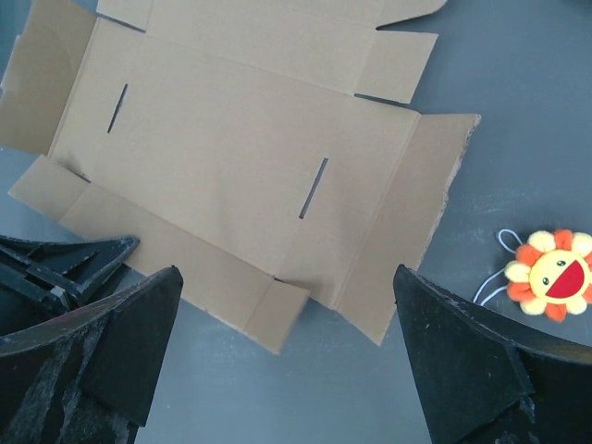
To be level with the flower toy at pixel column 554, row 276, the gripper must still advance 0.053 m.
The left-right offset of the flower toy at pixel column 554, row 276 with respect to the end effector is 0.184 m right.
